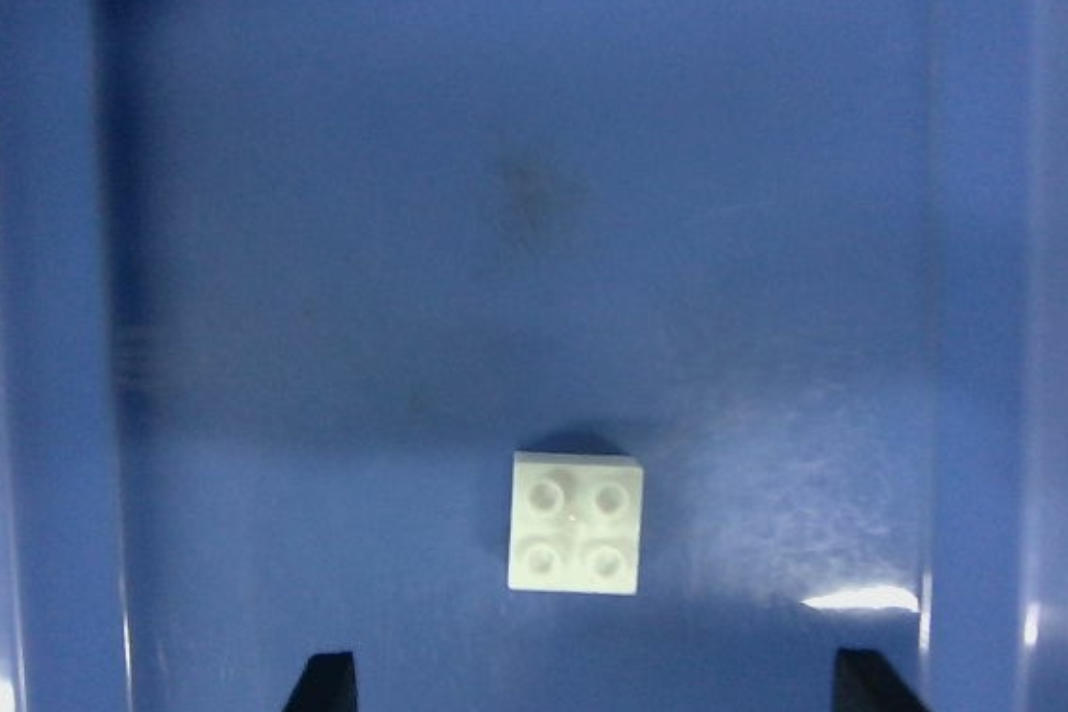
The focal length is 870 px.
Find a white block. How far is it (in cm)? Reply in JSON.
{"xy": [575, 504], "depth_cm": 23.7}
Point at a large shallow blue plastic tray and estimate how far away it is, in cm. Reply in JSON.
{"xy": [342, 205], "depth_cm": 25.1}
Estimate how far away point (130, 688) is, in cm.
25.1
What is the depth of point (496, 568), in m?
0.257
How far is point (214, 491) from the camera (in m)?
0.254
